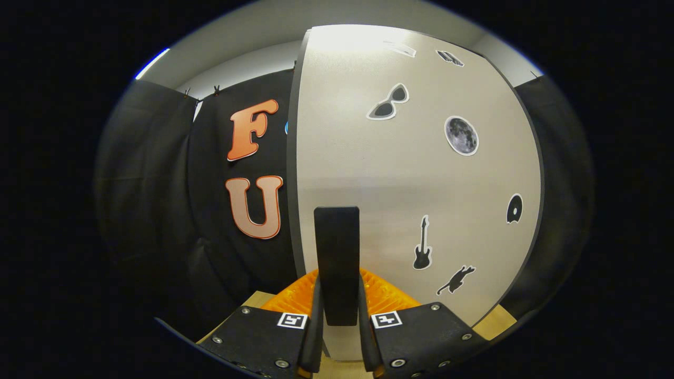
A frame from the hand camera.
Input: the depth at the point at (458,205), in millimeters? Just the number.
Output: 139
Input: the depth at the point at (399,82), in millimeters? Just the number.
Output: 134
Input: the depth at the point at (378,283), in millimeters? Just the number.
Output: 102
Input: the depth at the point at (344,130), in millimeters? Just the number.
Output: 145
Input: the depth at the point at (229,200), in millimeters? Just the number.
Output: 496
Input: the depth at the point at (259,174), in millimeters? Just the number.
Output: 488
